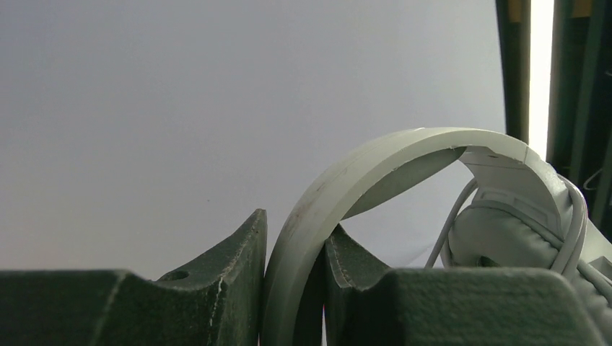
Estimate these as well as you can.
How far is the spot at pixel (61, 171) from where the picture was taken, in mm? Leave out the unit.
502
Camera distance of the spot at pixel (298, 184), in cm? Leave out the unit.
68.0
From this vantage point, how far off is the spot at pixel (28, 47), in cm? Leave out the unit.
42.3
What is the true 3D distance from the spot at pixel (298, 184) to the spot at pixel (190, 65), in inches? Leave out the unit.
12.4
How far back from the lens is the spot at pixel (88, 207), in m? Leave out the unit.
0.541
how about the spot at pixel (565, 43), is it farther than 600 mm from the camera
yes
